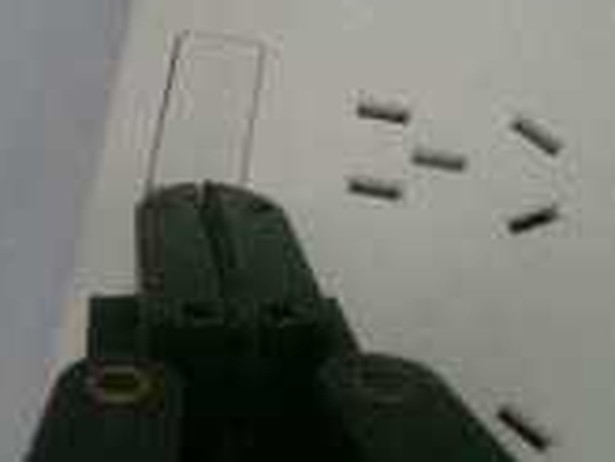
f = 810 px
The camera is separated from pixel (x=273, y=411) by 8.0 cm.
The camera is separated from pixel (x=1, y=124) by 14.4 cm.
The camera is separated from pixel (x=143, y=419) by 6.6 cm.
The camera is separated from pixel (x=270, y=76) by 12.9 cm.
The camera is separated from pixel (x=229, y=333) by 7.8 cm.
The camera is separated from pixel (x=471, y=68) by 13.6 cm.
